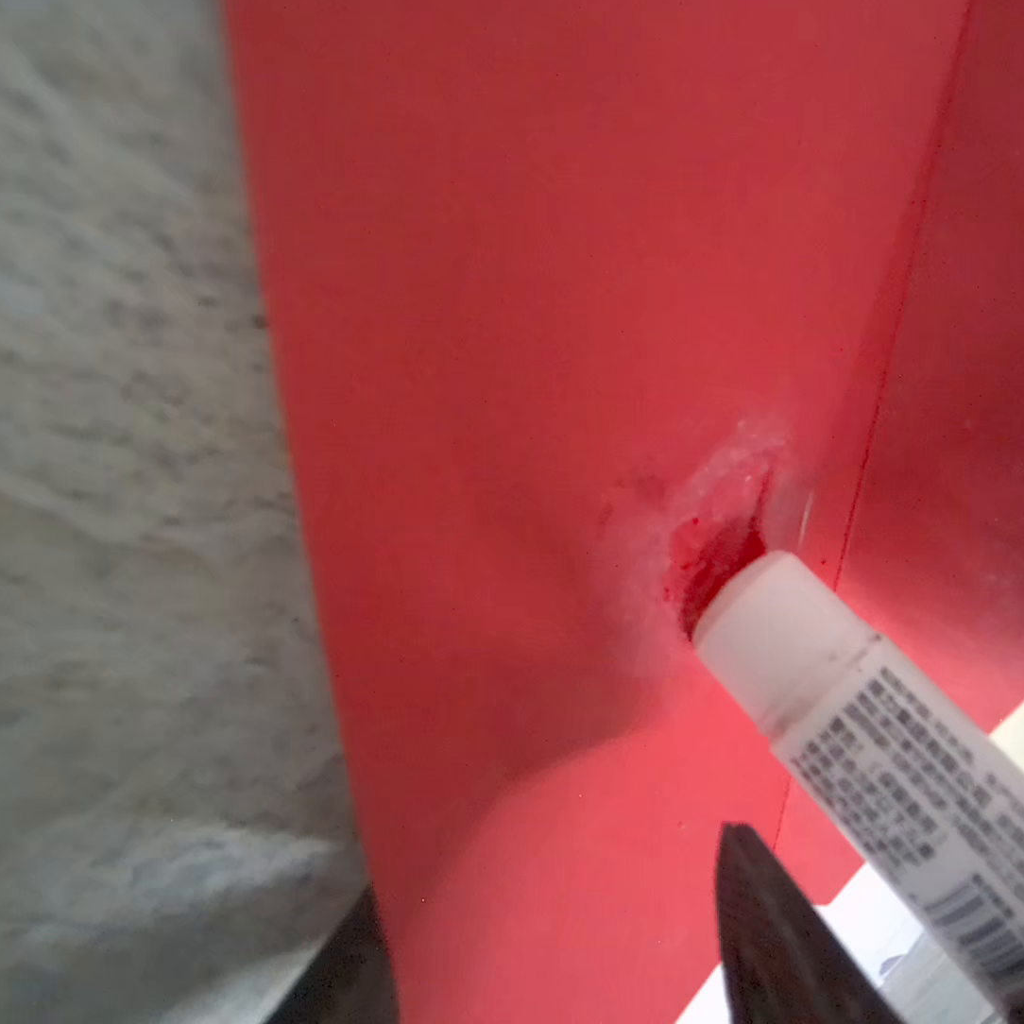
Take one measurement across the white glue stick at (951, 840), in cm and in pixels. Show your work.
Actual size ≈ 2.3 cm
Endpoints: (899, 894), (1020, 771)
Size in pixels = sqrt((1020 - 899)^2 + (894 - 771)^2) = 173 px
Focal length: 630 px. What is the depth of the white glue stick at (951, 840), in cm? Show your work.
Distance from the camera = focal length * actual size / size in pixels = 630 * 2.3 / 173 = 8.4 cm
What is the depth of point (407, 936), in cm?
9.5
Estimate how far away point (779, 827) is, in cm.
15.6
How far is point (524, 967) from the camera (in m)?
0.114
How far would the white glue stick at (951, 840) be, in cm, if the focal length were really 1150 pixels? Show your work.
Distance from the camera = focal length * actual size / size in pixels = 1150 * 2.3 / 173 = 15.3 cm
